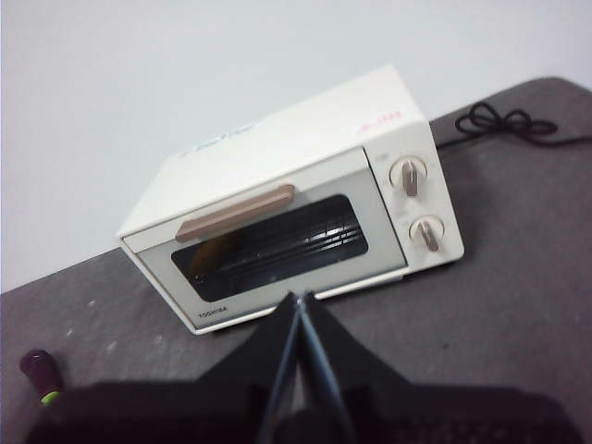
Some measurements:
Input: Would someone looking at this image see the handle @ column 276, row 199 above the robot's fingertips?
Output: Yes.
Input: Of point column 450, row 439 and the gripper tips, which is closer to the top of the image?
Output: The gripper tips are closer to the top edge than point column 450, row 439.
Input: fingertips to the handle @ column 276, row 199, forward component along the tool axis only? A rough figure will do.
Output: 28 cm.
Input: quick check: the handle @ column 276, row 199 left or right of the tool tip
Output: Easy: left.
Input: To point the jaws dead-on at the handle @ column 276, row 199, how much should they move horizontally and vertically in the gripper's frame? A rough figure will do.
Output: It's 3 cm to the left and 6 cm down in the gripper's frame.
